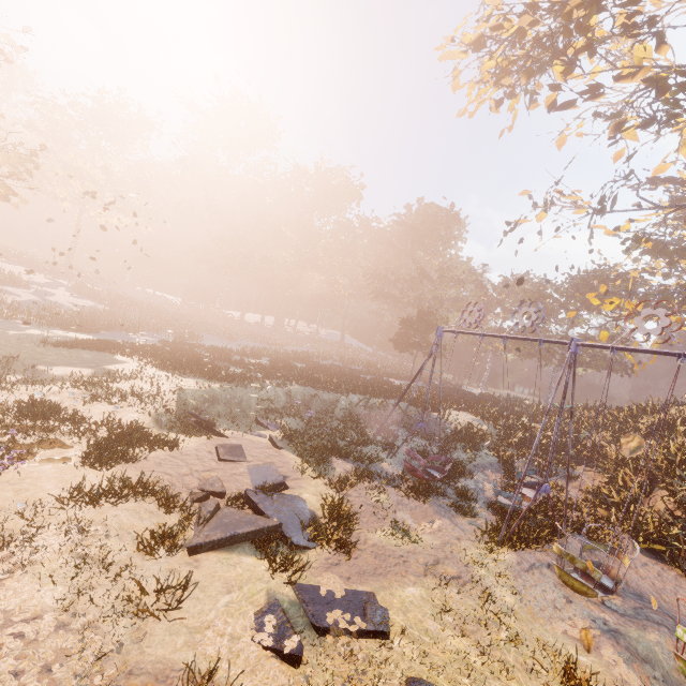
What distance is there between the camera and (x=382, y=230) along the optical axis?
254 feet

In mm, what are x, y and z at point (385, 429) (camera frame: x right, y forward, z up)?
(2394, 19391, -4878)

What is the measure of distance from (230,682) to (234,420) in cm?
1142

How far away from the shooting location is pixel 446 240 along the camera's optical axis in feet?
182

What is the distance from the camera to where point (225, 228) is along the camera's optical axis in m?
57.9

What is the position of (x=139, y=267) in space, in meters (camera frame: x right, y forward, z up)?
(-36.53, 61.69, 13.59)

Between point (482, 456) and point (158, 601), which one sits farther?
point (482, 456)

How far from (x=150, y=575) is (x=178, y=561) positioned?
0.60 meters

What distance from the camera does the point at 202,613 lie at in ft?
18.7

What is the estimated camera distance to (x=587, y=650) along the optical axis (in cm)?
570

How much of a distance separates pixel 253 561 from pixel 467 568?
16.9 ft

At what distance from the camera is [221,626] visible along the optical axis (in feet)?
18.2

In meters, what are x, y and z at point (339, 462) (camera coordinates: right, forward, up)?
(-0.15, 13.62, -4.75)

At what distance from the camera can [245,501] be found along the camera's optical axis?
897cm

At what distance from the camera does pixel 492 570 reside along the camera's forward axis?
8.46m

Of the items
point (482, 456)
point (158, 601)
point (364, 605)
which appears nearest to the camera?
point (158, 601)

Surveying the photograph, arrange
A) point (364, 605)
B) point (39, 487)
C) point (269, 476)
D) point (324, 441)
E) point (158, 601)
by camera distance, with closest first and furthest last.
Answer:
point (158, 601), point (364, 605), point (39, 487), point (269, 476), point (324, 441)

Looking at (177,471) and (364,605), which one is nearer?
(364,605)

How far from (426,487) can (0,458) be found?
40.3ft

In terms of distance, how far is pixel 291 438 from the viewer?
49.0 ft

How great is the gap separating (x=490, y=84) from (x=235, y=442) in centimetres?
2476

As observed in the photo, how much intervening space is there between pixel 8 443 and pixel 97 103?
182 ft

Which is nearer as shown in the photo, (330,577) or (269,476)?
(330,577)
